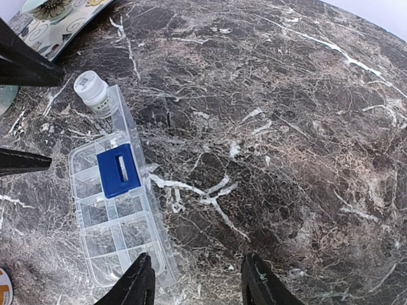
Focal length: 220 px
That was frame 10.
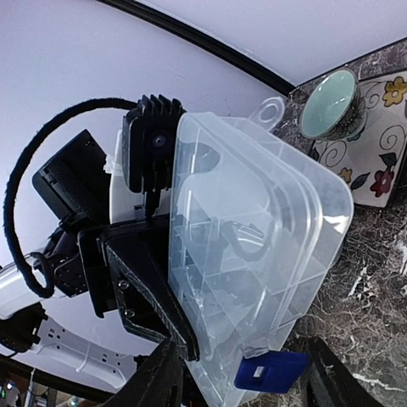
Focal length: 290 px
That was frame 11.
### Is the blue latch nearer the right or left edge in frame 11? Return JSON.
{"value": "right"}

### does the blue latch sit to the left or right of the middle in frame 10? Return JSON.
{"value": "left"}

